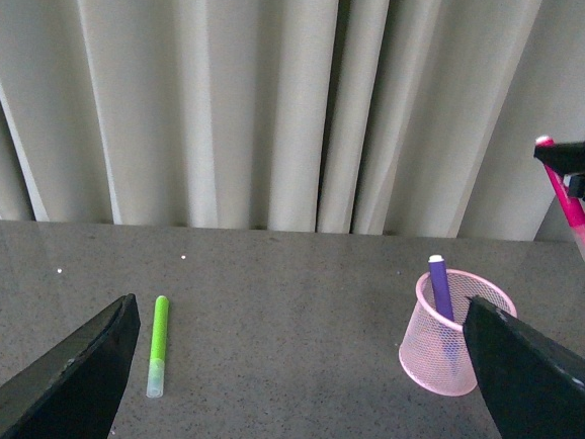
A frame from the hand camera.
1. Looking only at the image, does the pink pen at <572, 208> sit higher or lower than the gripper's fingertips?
Higher
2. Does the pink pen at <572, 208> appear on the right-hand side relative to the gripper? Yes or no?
Yes
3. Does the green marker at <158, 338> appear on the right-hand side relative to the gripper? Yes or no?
No
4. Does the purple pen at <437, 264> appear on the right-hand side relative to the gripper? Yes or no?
Yes
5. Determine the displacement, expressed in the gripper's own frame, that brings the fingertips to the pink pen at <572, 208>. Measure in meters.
0.225 meters to the right, 0.069 meters down, 0.189 meters forward
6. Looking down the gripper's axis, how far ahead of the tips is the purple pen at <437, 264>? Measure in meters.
0.245 meters
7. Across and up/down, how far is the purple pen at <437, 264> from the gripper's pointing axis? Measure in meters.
0.165 meters to the right, 0.159 meters down
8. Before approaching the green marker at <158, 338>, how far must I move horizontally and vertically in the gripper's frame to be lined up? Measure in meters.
0.120 meters to the left, 0.254 meters down
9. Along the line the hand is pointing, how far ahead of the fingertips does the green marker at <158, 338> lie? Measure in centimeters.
24.2 centimeters
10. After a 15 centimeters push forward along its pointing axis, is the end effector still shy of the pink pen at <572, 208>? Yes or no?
Yes
